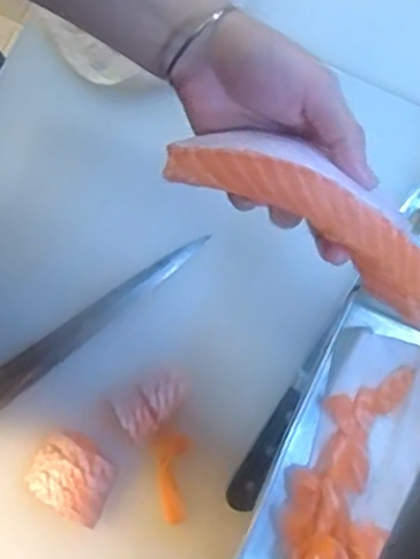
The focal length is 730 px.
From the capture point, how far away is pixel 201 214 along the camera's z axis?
631mm

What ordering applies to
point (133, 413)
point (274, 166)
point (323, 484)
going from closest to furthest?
point (274, 166)
point (323, 484)
point (133, 413)

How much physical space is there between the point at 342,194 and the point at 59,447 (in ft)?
1.076

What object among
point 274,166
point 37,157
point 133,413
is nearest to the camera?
point 274,166

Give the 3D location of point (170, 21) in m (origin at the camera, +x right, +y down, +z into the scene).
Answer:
(-0.023, -0.149, 0.408)

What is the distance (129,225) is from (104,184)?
1.70 inches

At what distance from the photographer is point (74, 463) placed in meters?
0.584

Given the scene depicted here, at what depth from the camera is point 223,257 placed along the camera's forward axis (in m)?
0.635

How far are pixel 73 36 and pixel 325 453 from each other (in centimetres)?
41.9

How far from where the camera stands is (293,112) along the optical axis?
40.2cm

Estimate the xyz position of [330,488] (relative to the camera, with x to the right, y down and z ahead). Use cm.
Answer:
(8.0, 13.8, 50.4)

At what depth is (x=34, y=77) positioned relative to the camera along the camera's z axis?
2.121 feet

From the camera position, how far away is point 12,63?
64.6 cm

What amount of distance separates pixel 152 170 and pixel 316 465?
0.923ft

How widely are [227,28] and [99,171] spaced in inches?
10.37

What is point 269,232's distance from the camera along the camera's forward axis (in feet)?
2.051

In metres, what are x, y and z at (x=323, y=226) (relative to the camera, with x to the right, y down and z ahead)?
(0.063, -0.030, 0.407)

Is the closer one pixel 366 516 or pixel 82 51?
pixel 366 516

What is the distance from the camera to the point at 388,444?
52.2 cm

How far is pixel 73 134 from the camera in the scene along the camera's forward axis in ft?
2.112

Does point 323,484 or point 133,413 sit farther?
point 133,413

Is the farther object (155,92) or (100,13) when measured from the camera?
(155,92)

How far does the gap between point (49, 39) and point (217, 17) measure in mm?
292
